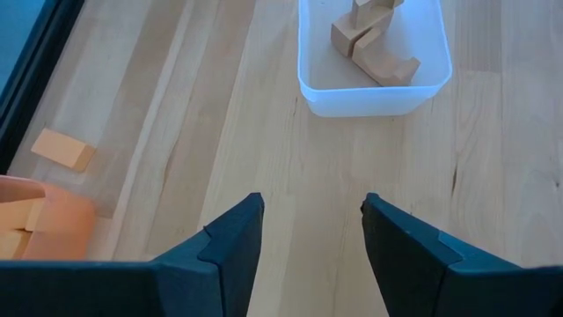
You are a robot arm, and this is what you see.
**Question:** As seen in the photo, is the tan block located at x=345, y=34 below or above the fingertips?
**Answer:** above

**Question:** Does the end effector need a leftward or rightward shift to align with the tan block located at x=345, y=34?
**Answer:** right

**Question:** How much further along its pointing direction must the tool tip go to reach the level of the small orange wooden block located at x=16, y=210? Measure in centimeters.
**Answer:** 13.9

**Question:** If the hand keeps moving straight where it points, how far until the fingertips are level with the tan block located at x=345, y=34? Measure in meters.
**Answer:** 0.225

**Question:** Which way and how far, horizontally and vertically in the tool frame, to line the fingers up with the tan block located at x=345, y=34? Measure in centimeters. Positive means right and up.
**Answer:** (5.3, 7.8)

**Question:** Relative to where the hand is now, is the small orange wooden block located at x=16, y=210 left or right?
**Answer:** left

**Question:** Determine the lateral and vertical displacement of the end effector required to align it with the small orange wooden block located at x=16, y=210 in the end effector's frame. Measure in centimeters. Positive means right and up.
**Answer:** (-26.6, -8.1)

